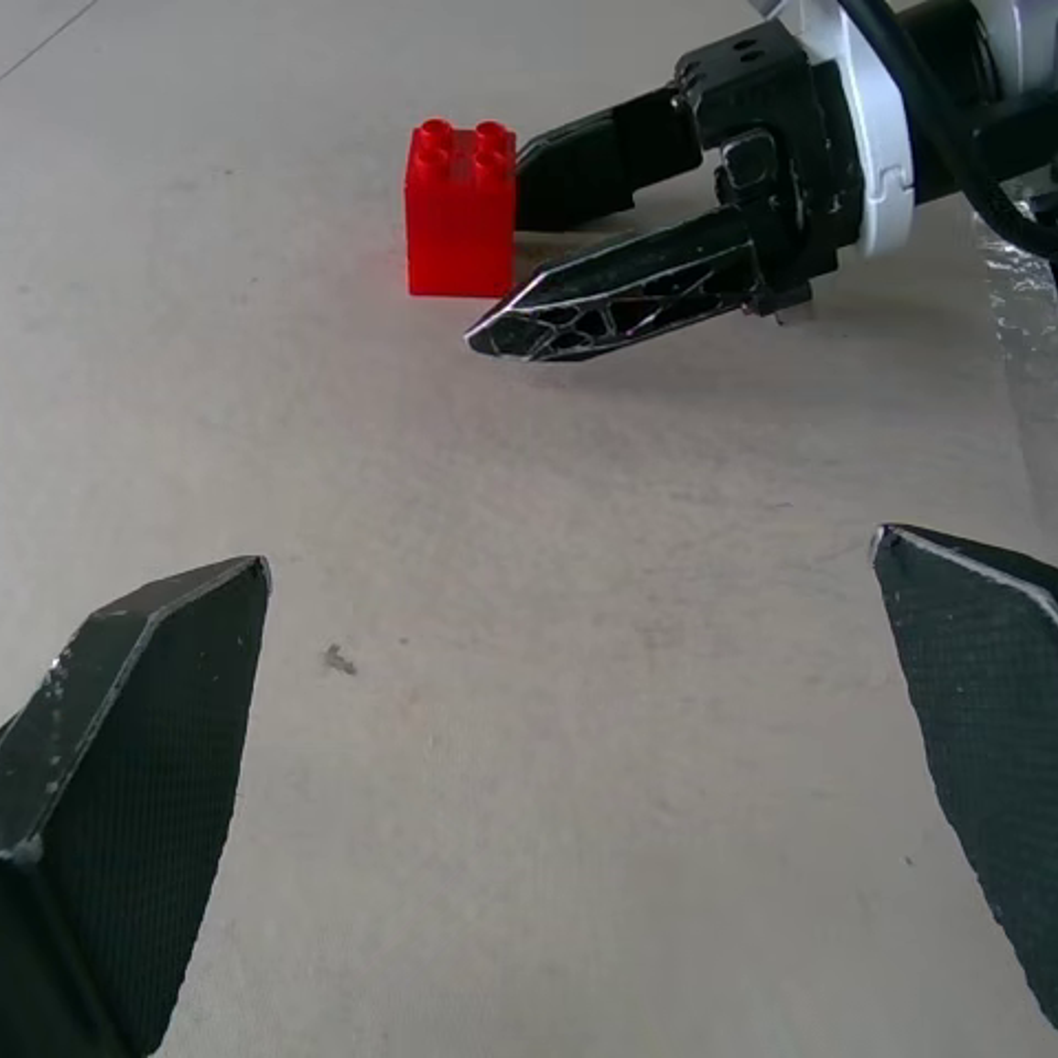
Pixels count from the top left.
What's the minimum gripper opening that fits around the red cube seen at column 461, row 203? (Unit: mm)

About 32 millimetres.

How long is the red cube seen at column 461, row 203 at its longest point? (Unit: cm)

About 5 centimetres.

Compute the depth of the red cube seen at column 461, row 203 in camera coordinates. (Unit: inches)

About 9 inches.

